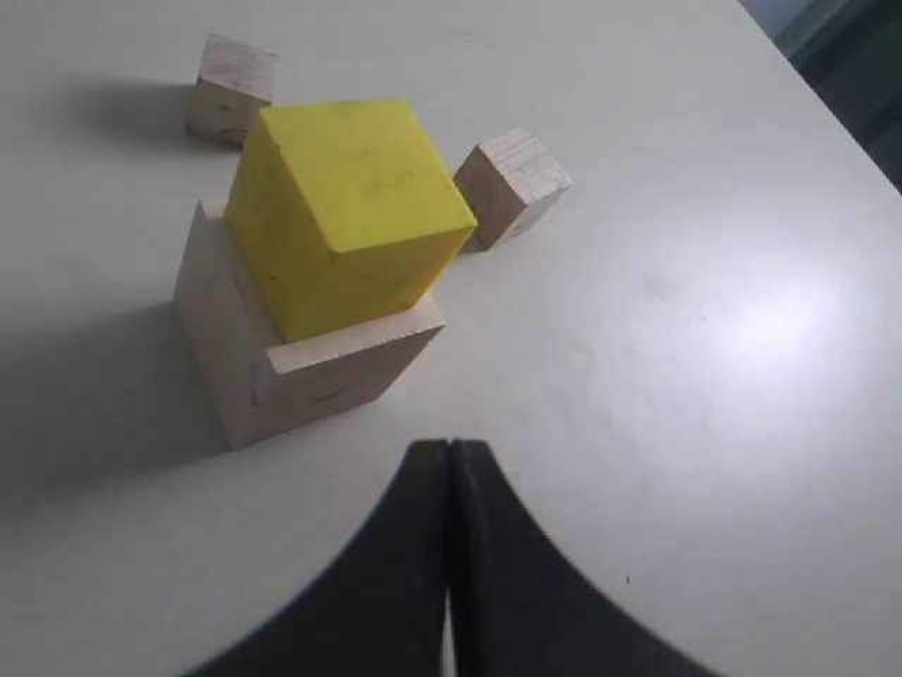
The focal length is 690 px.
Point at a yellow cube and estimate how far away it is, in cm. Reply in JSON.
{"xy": [348, 215], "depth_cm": 21.9}
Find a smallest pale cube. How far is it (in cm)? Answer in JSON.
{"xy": [509, 179], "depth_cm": 41.2}
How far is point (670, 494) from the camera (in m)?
0.406
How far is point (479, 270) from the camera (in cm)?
43.2
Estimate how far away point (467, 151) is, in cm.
48.4
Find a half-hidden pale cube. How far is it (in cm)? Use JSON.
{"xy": [271, 387], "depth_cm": 25.5}
